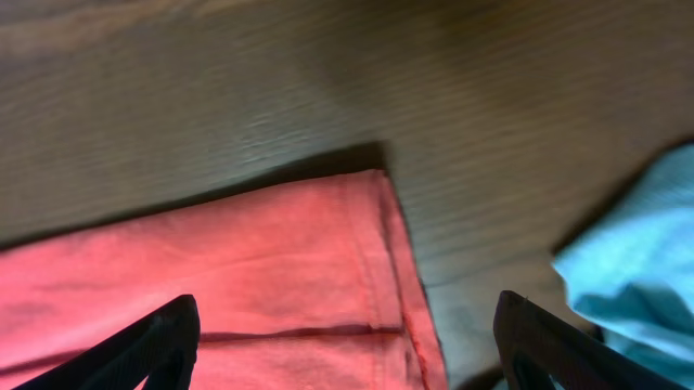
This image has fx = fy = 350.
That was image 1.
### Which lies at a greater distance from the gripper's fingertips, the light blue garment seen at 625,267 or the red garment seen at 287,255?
the light blue garment

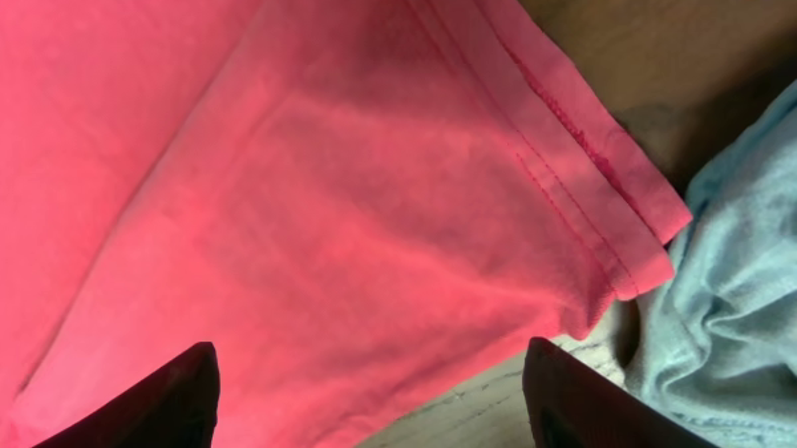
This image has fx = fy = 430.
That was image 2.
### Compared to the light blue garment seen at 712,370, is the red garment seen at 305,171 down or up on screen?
up

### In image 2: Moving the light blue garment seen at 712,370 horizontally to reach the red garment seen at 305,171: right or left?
left

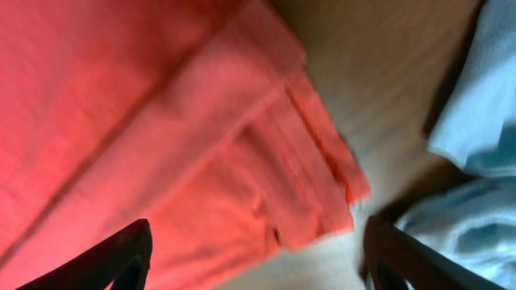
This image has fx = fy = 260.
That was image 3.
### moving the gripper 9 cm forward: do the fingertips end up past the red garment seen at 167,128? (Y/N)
Y

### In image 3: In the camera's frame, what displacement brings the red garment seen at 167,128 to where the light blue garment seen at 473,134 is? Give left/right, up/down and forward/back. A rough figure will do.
right by 17 cm / down by 0 cm / back by 1 cm

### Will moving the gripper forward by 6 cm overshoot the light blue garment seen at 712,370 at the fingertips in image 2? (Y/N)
Y

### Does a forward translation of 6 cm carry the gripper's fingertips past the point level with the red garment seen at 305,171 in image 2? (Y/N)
N

